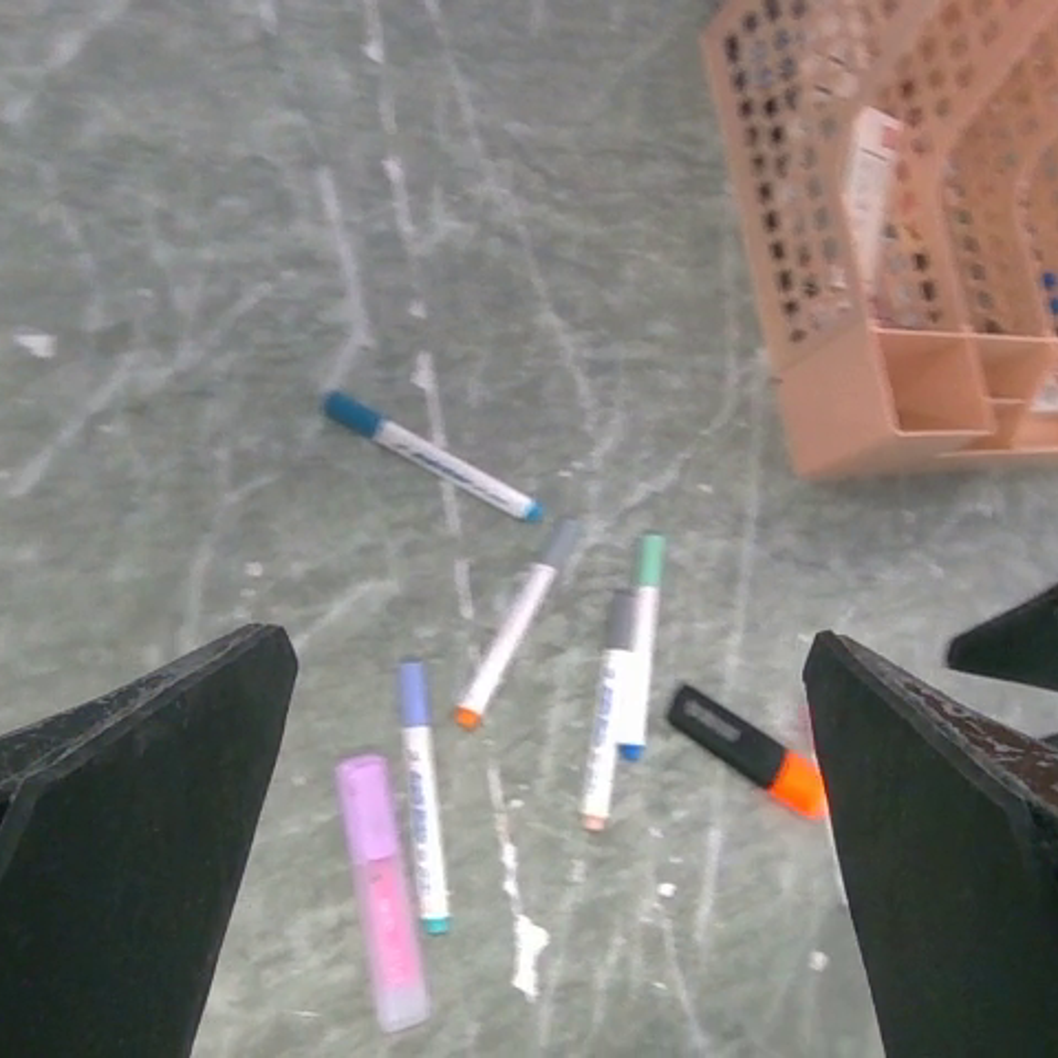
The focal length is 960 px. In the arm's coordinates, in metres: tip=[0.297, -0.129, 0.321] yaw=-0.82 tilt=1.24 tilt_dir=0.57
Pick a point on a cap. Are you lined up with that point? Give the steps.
Cap: pixel (362, 781)
Where the gripper would land if lowered straight down: (243, 764)
Error right in the image: about 0.049 m
Error up in the image: about -0.006 m
Image right, in the arm's axes = (cos(yaw), sin(yaw)) = (cos(-0.82), sin(-0.82)) = (0.682, -0.731)
Image up, in the arm's axes = (-sin(yaw), cos(yaw)) = (0.731, 0.682)
Move = error right * image right + error up * image up = 0.049 * (0.682, -0.731) + (-0.006) * (0.731, 0.682) = (0.029, -0.040) m
Goal = tip + move = (0.297, -0.129) + (0.029, -0.040) = (0.326, -0.169) m
Distance to move = sqrt(0.029^2 + (-0.040)^2) = 0.049 m
Lined up (within 0.02 m)? 0.049 >= 0.02, so no
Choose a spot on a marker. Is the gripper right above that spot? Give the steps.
Marker: pixel (349, 413)
Where the gripper would land if lowered straight down: (243, 764)
Error right in the image: about 0.030 m
Error up in the image: about 0.169 m
Image right, in the arm's axes = (cos(yaw), sin(yaw)) = (cos(-0.82), sin(-0.82)) = (0.682, -0.731)
Image up, in the arm's axes = (-sin(yaw), cos(yaw)) = (0.731, 0.682)
Move = error right * image right + error up * image up = 0.030 * (0.682, -0.731) + 0.169 * (0.731, 0.682) = (0.144, 0.093) m
Goal = tip + move = (0.297, -0.129) + (0.144, 0.093) = (0.441, -0.036) m
Distance to move = sqrt(0.144^2 + 0.093^2) = 0.171 m
Lined up (within 0.02 m)? 0.171 >= 0.02, so no
